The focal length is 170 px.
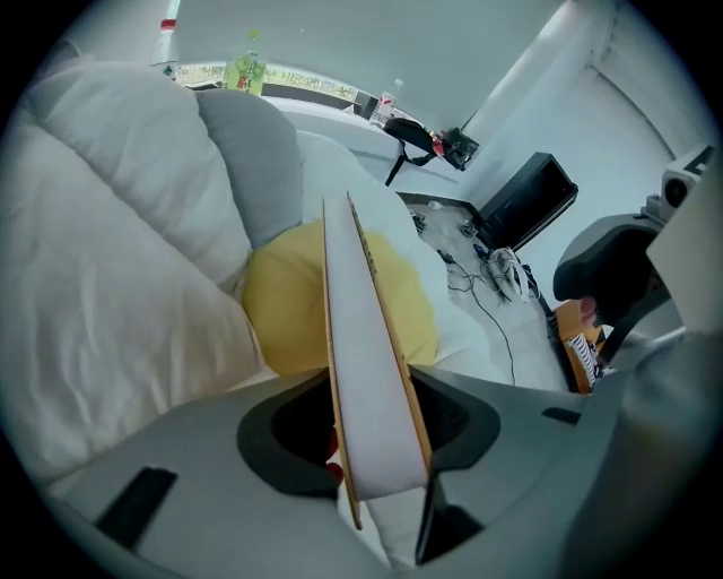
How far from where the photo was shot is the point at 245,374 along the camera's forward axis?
0.18 metres

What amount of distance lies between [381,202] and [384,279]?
0.24 m

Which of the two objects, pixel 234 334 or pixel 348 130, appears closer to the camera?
pixel 234 334

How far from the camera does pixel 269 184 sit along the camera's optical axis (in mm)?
261

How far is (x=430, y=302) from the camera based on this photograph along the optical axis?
0.38 meters

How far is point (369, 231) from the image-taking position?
1.306 ft

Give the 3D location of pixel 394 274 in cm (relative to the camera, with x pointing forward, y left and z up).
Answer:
(35.0, -6.3, 2.8)

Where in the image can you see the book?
(368, 352)

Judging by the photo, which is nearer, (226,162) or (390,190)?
(226,162)

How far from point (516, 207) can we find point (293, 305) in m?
2.12

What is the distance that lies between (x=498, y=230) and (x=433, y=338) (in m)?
1.91

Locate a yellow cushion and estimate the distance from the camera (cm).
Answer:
(282, 312), 23.5 cm

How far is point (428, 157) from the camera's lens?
791 millimetres

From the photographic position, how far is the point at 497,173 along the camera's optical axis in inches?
63.02

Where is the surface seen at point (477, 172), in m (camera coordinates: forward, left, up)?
(1.320, -1.111, 1.138)

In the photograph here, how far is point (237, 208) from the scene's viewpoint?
0.742 ft

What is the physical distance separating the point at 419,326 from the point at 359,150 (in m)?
0.68

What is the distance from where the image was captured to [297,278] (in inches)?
10.43

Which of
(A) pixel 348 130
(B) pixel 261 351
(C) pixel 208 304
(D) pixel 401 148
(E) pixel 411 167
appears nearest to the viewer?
(C) pixel 208 304
